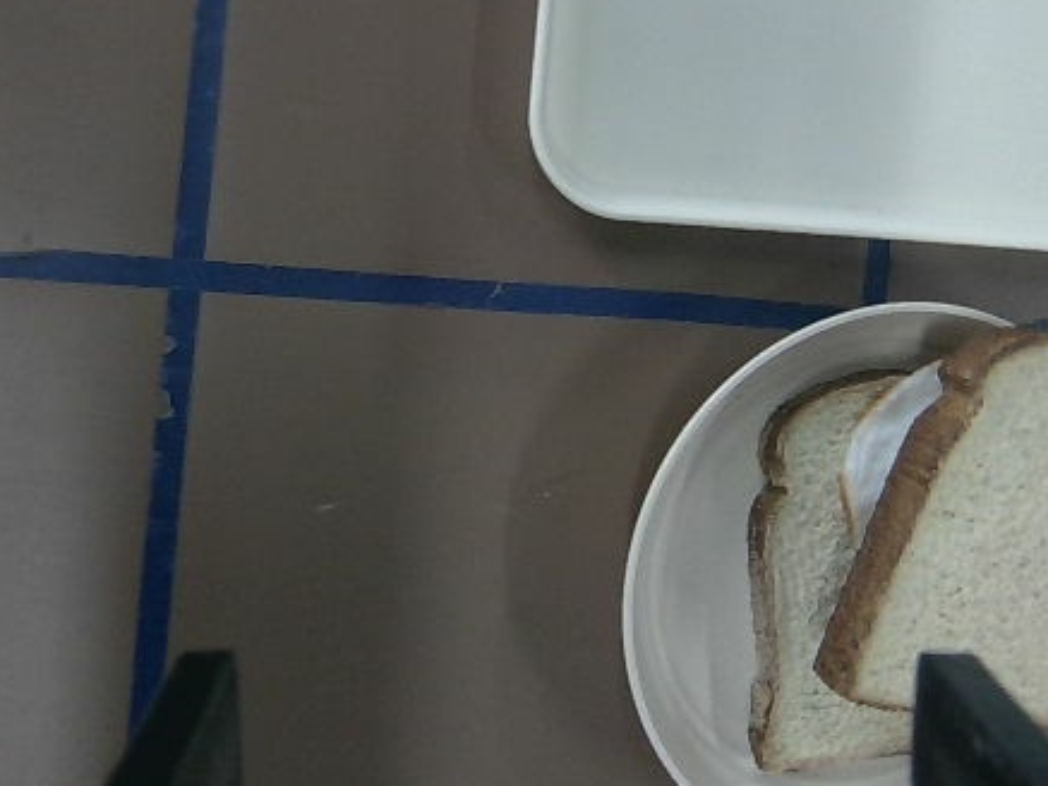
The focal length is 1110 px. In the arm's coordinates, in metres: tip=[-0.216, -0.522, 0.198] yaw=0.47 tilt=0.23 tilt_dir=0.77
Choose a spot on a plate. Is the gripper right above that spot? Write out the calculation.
Plate: pixel (691, 662)
Going straight down, the gripper lands at: (381, 431)
Error right in the picture ~ 0.105 m
Error up in the picture ~ -0.086 m
Picture right, in the arm's axes = (cos(yaw), sin(yaw)) = (cos(0.47), sin(0.47)) = (0.892, 0.453)
Picture up, in the arm's axes = (-sin(yaw), cos(yaw)) = (-0.453, 0.892)
Move = error right * picture right + error up * picture up = 0.105 * (0.892, 0.453) + (-0.086) * (-0.453, 0.892) = (0.133, -0.029) m
Goal = tip + move = (-0.216, -0.522) + (0.133, -0.029) = (-0.083, -0.551) m
Length of the move = sqrt(0.133**2 + (-0.029)**2) = 0.136 m
Lined up (within 0.02 m)? 0.136 >= 0.02, so no
